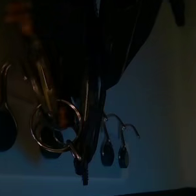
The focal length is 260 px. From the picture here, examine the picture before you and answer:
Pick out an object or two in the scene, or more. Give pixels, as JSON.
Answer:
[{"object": "metal key ring", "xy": [55, 126]}]

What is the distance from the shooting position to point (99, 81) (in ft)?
0.285

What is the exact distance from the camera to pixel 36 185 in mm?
135

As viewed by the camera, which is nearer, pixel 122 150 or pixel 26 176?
pixel 26 176

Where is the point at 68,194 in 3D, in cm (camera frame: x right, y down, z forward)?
(-1.9, 6.4, 16.3)

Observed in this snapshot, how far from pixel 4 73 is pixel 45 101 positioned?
0.044m

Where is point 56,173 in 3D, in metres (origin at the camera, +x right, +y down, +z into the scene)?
(-0.025, 0.047, 0.152)

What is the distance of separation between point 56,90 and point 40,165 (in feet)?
0.220

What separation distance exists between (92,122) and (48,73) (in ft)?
0.077

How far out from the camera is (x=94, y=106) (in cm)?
9.0

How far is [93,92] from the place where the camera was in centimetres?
8.8

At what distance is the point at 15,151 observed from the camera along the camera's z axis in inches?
4.84

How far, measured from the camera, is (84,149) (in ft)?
0.304

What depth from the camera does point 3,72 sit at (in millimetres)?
121

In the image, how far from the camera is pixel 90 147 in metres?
0.094
